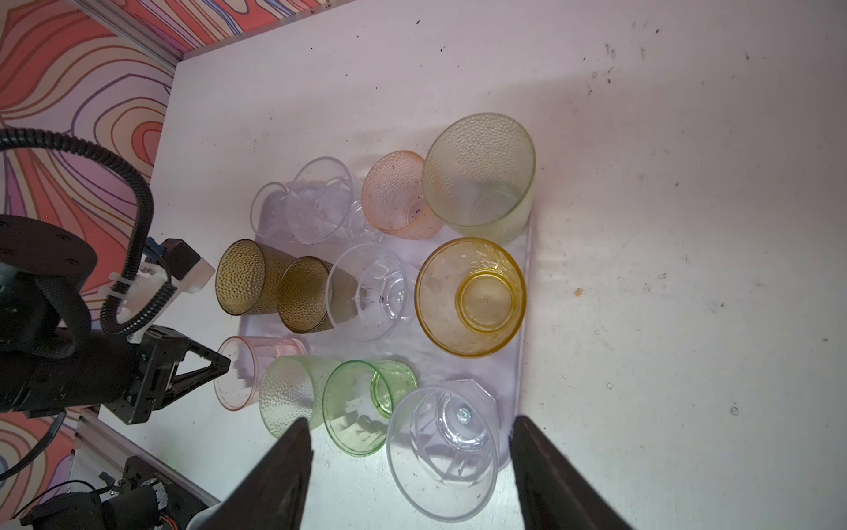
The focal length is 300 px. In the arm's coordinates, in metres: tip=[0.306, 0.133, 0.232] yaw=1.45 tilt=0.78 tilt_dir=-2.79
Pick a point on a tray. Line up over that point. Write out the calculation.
Tray: pixel (495, 370)
Going straight down, the gripper lands at: (495, 365)
Gap right in the image ≈ 0.000 m
Gap up in the image ≈ -0.005 m
Image right, in the arm's axes = (cos(yaw), sin(yaw)) = (cos(1.45), sin(1.45)) = (0.121, 0.993)
Image up, in the arm's axes = (-sin(yaw), cos(yaw)) = (-0.993, 0.121)
Move = gap right × image right + gap up × image up = 0.000 × (0.121, 0.993) + (-0.005) × (-0.993, 0.121) = (0.005, -0.001) m
Goal = tip + move = (0.306, 0.133) + (0.005, -0.001) = (0.311, 0.132) m
Distance to move = √(0.005² + (-0.001)²) = 0.005 m
Lined up before the move (within 0.02 m)? 0.005 < 0.02, so yes
